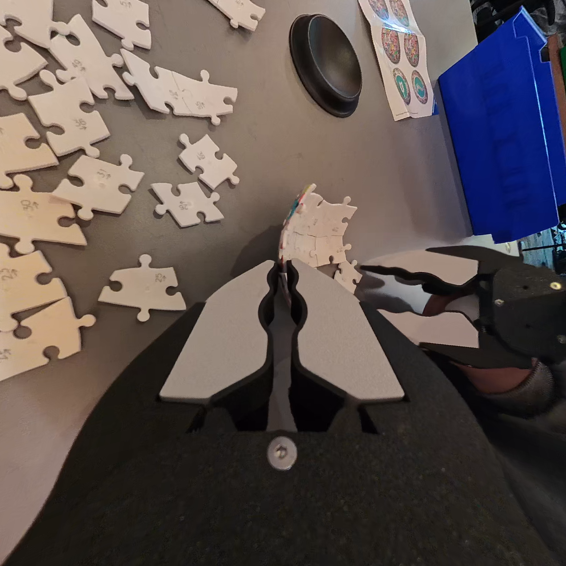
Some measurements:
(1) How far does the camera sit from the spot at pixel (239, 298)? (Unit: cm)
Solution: roughly 9.7 cm
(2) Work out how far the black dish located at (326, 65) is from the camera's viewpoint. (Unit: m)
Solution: roughly 0.219 m
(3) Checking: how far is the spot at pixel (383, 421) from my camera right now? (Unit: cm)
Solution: roughly 5.8 cm
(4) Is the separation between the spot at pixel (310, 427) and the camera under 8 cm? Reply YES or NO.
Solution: NO
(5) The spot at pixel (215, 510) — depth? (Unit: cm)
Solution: roughly 4.2 cm
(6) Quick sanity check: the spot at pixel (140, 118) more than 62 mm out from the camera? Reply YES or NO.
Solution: YES
